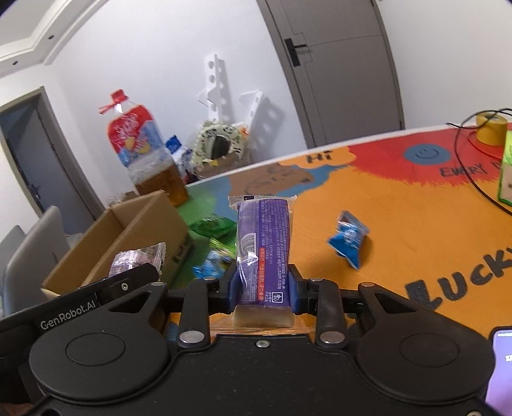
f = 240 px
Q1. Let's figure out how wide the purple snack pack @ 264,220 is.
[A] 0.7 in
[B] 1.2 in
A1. B

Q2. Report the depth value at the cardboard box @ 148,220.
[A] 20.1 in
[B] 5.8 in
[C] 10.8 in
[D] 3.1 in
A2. C

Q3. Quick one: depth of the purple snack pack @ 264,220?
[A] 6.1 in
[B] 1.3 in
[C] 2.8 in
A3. A

